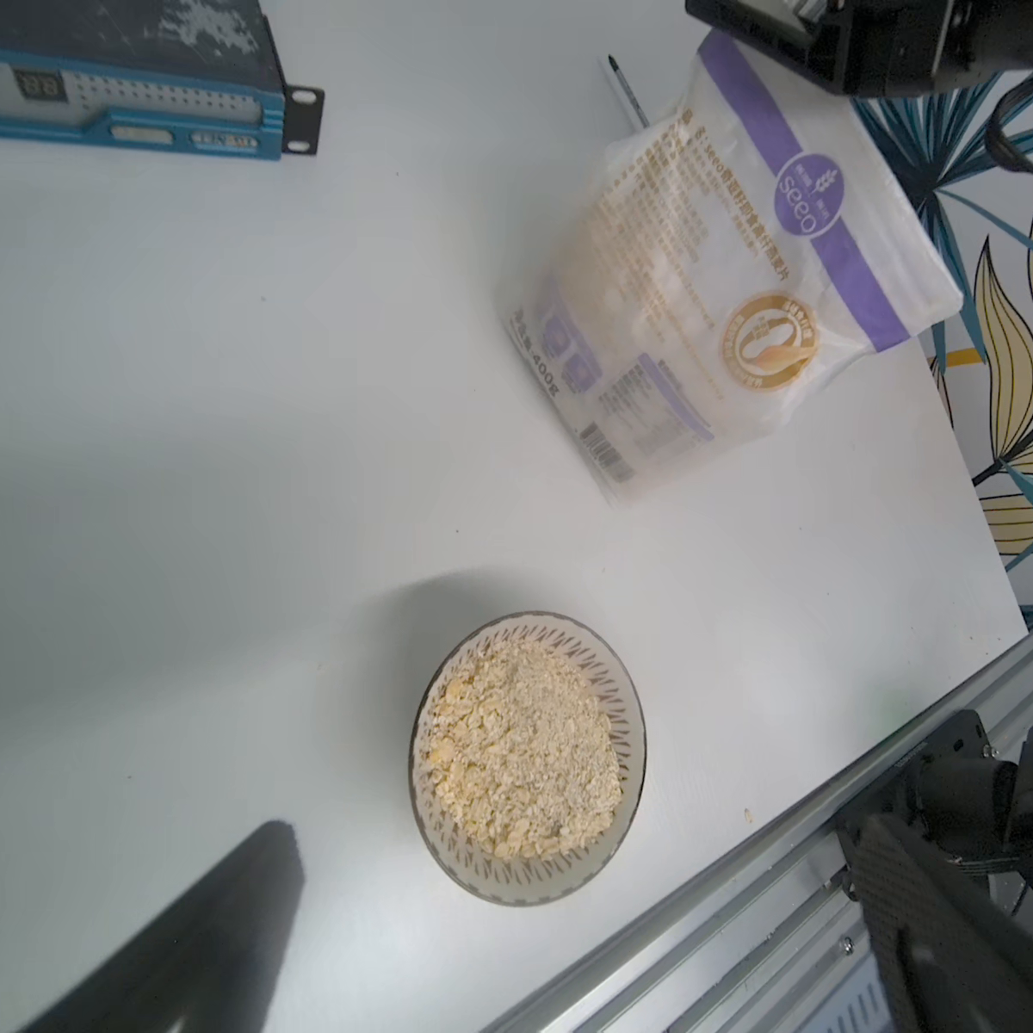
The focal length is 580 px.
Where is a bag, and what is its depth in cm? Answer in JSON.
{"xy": [746, 263], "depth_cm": 25.4}
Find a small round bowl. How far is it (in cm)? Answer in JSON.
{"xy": [517, 880], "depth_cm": 24.8}
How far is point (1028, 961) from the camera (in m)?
0.06
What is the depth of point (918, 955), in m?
0.08
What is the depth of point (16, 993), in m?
0.20
